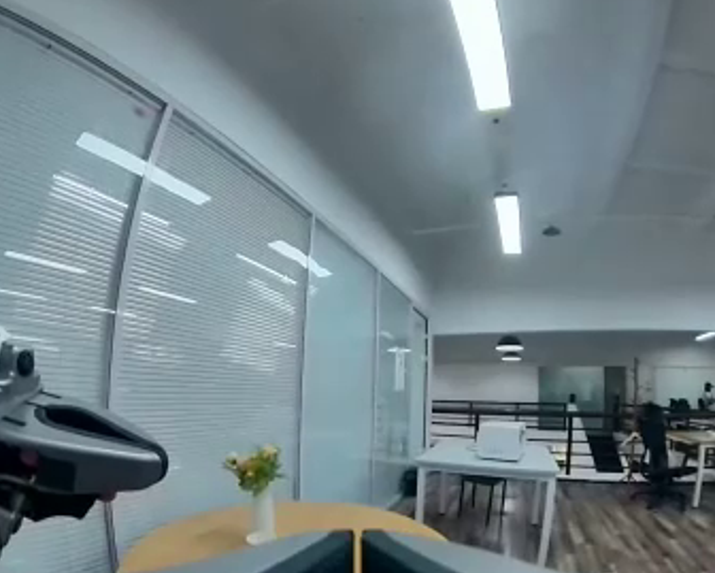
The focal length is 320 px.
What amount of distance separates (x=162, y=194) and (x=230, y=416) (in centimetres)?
99.6

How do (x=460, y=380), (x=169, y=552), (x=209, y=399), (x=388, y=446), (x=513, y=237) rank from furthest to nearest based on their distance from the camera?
1. (x=460, y=380)
2. (x=513, y=237)
3. (x=388, y=446)
4. (x=209, y=399)
5. (x=169, y=552)

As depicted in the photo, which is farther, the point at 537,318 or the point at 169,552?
the point at 537,318

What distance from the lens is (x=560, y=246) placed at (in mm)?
4466

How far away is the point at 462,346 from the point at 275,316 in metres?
5.179

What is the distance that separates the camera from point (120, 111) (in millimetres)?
1074

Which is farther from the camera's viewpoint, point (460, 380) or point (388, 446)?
point (460, 380)

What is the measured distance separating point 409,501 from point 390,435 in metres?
0.905

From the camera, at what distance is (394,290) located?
3.470 metres

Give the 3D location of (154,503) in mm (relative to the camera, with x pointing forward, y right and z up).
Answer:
(883, -773, -762)

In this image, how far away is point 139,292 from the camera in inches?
41.63

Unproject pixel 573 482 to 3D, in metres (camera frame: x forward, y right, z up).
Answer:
(3.383, 3.067, -2.541)

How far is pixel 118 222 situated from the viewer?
1031 mm

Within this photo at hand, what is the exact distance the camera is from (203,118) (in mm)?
1454

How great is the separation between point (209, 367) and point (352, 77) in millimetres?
2512

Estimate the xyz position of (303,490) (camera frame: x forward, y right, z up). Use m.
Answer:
(1.645, -0.335, -1.212)

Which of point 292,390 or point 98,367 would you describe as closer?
point 98,367

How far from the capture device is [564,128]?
9.369ft

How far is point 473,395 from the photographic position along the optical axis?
621.8 cm

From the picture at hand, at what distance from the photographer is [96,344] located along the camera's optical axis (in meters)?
0.884

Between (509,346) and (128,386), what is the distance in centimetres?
600.6

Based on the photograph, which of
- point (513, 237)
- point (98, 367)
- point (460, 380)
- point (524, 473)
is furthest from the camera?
point (460, 380)

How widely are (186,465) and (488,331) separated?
4.451m
